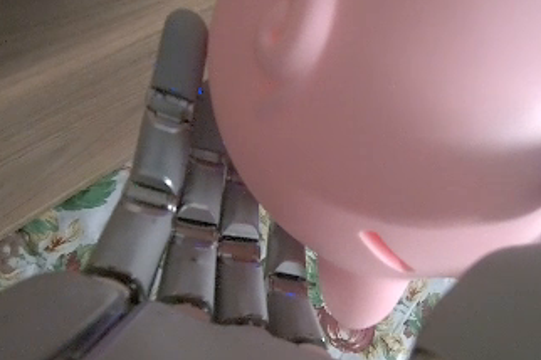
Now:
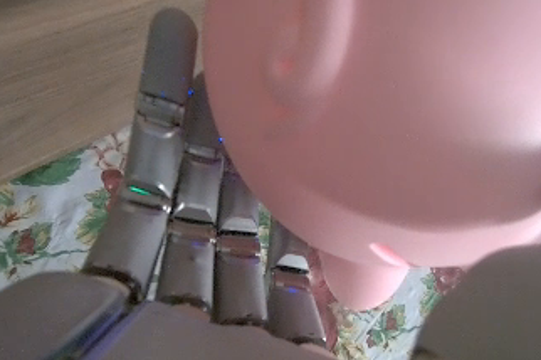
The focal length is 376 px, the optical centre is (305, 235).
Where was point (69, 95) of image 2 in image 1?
[104, 120]
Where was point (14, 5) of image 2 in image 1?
[54, 43]
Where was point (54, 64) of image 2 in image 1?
[90, 93]
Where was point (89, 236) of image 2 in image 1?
hidden
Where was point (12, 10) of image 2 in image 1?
[53, 48]
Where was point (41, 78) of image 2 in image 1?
[79, 108]
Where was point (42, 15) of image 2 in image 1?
[79, 49]
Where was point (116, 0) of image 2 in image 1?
[144, 26]
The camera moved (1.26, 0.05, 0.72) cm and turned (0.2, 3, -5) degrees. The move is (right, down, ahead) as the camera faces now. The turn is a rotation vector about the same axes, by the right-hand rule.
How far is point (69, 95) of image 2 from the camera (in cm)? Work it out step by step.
Same point in image 1: (104, 120)
Lens distortion: small, but non-square pixels can throw off triangulation
Depth by eye ≈ 32.8 cm
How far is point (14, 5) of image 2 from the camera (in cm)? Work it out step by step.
Same point in image 1: (54, 43)
Lens distortion: small, but non-square pixels can throw off triangulation
Depth by eye ≈ 23.2 cm
